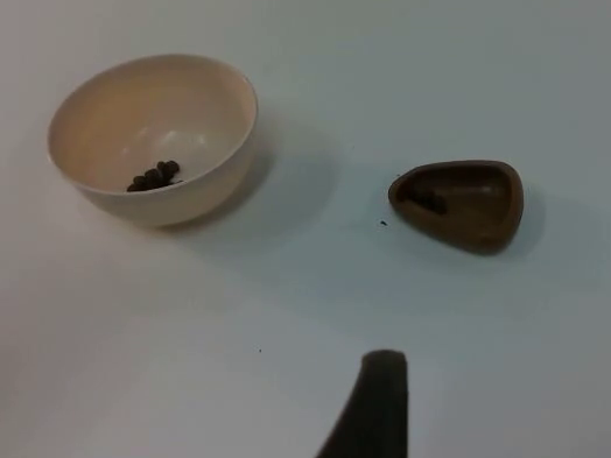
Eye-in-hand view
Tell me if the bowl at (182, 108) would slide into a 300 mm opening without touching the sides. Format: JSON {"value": true}
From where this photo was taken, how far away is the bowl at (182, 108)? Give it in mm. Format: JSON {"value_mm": 566}
